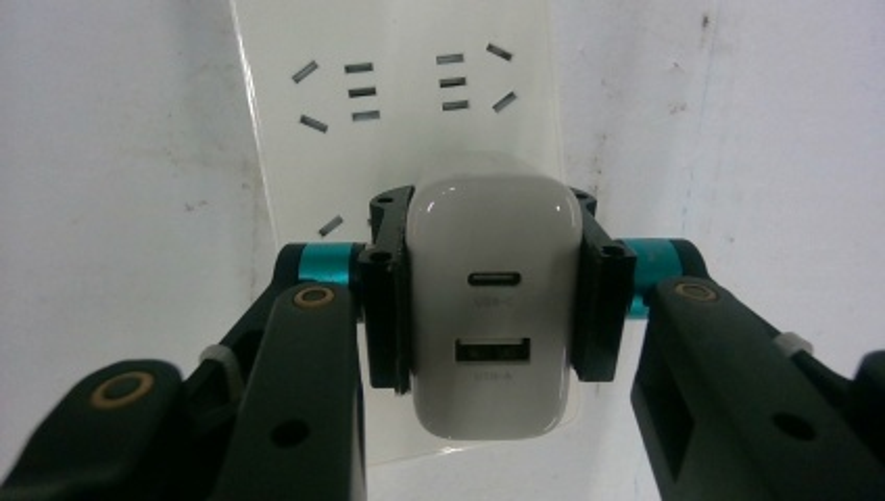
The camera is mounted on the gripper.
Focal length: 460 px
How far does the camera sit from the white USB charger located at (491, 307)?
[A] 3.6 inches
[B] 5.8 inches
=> [A]
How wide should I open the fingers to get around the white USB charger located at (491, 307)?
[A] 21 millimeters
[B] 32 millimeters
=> [B]
